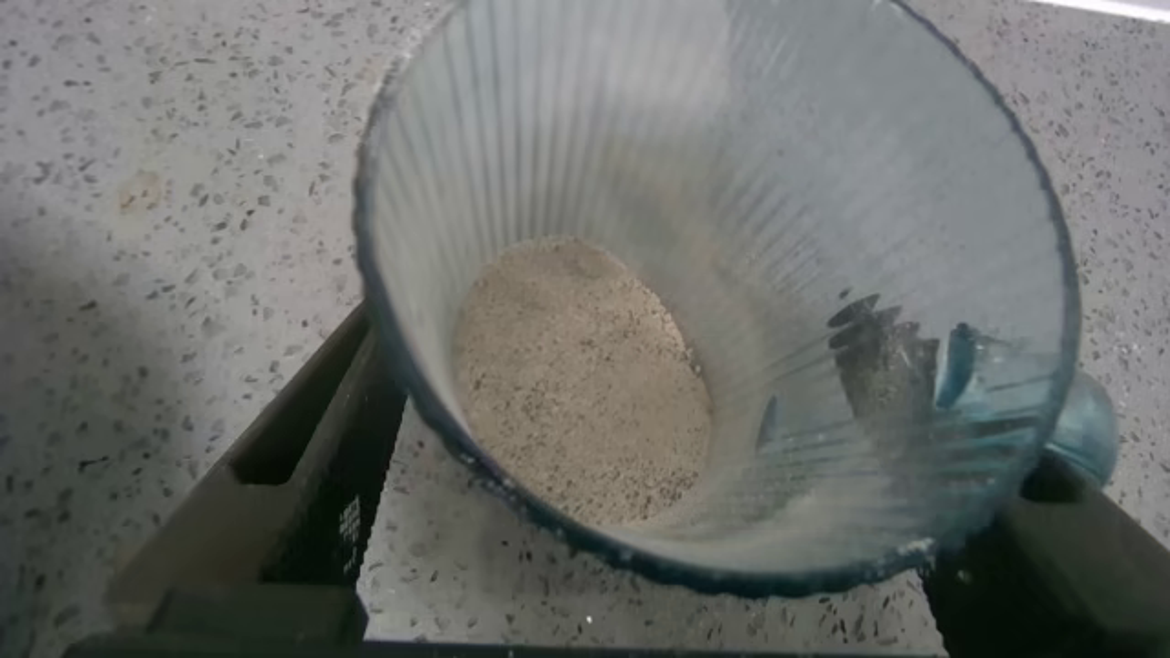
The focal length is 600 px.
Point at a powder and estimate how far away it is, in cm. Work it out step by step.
Pixel: (582, 390)
Opposite edges: (478, 281), (685, 488)
Span in pixels = √((685 − 478)² + (488 − 281)²) = 293 px
True span ≈ 8.2 cm
Distance = focal length × true span / span in pixels = 600 × 8.2 / 293 = 16.8 cm
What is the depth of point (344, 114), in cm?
18.5
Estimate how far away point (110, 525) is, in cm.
14.1
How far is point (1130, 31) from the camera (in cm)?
25.0
